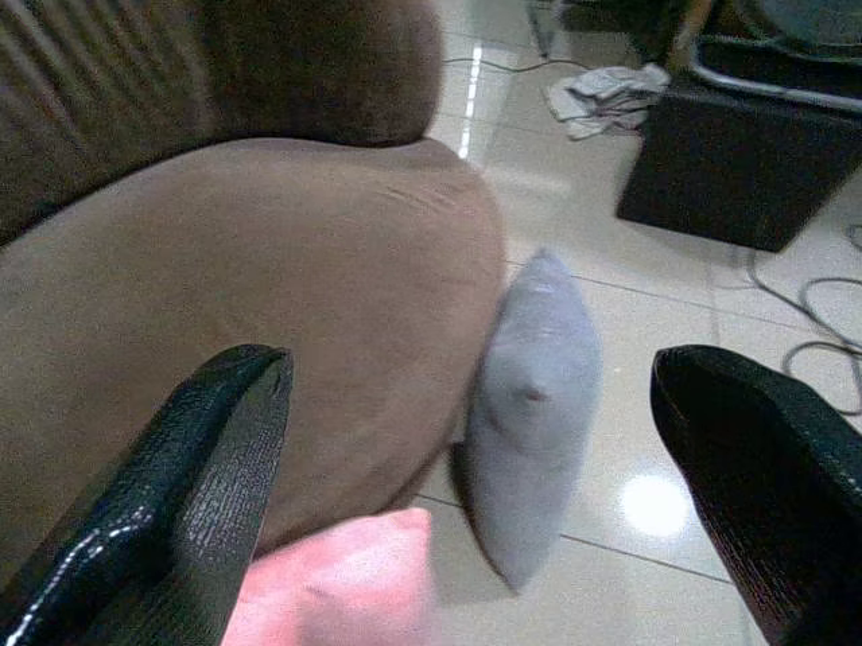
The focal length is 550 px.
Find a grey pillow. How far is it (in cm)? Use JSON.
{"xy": [532, 405], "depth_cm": 53.0}
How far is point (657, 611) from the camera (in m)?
0.747
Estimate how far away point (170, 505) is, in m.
0.058
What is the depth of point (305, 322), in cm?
53.0
